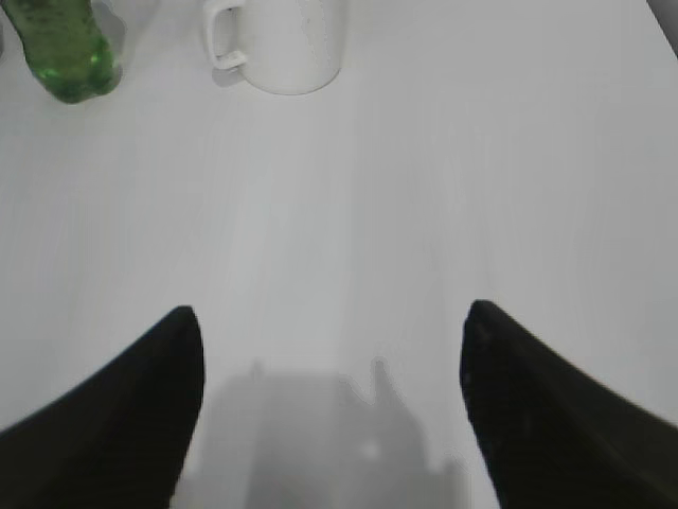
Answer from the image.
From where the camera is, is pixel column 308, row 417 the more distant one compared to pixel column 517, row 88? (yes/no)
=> No
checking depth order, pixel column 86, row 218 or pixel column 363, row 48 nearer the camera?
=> pixel column 86, row 218
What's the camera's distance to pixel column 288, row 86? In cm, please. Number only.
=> 40.2
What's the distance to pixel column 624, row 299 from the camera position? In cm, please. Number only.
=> 30.9
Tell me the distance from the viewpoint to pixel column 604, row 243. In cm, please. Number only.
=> 33.2
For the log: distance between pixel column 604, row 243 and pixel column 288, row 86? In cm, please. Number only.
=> 25.0
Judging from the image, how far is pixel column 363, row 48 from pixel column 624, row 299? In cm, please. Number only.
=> 28.2
